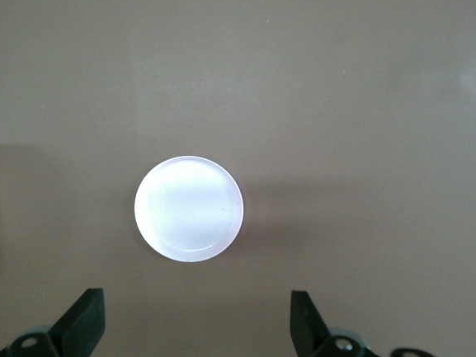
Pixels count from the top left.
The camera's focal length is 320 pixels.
The pink plate measures 18.6 centimeters across.
